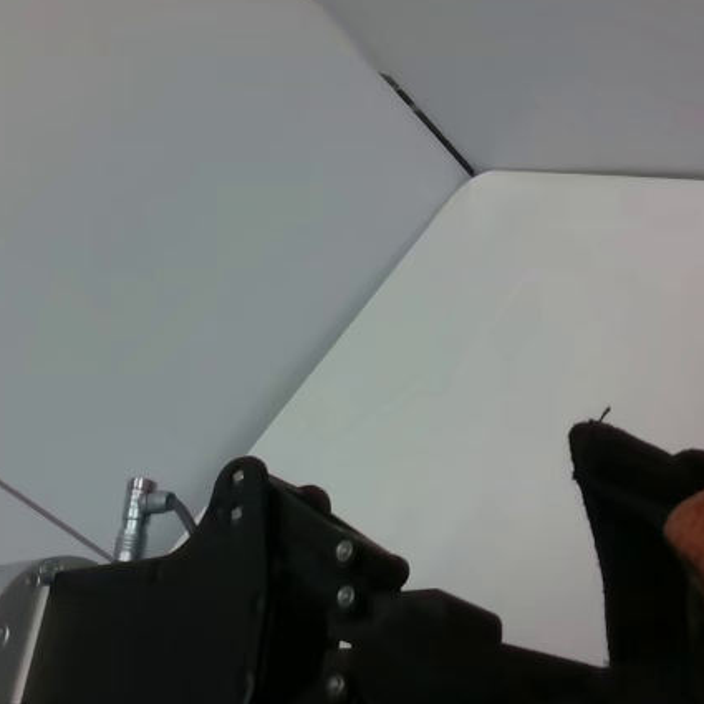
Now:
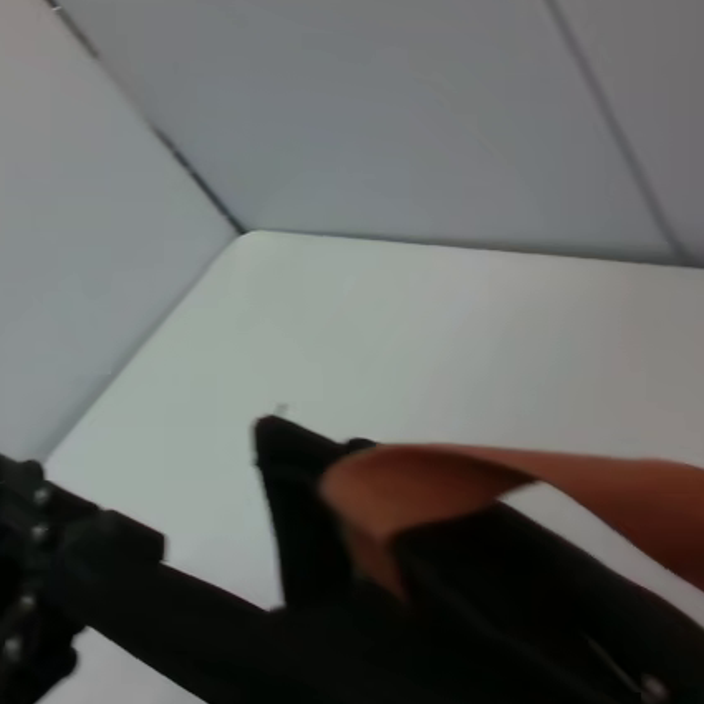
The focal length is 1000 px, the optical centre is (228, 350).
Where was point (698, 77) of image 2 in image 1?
out of view
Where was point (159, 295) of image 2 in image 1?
[385, 247]
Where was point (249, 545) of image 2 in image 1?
[506, 524]
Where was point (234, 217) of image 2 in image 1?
[464, 158]
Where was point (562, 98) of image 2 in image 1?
out of view
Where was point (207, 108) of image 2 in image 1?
[439, 41]
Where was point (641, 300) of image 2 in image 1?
out of view
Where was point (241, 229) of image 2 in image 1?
[472, 170]
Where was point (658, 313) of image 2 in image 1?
out of view
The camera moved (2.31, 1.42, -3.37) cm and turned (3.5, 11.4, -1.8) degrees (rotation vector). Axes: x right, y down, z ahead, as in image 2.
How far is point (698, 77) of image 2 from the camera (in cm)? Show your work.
Same point in image 1: out of view, so can't triangulate
Estimated depth ≈ 40.1 cm
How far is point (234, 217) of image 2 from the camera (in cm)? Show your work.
Same point in image 1: (464, 158)
Lens distortion: small
Without the rotation = (464, 158) rotated by (-3.5, -11.4, 1.8) degrees = (264, 229)
Parallax in x = 264 − 234 = 30 px
Pixels from centre = 264 − 228 = 36 px
Depth = (focal length × move right − pixels from centre × move ahead) / parallax = (1000 × 2.31 − 36 × (-3.37)) / 30 = (2310 − (-121.32)) / 30 = 2431.32 / 30 = 81.0 cm
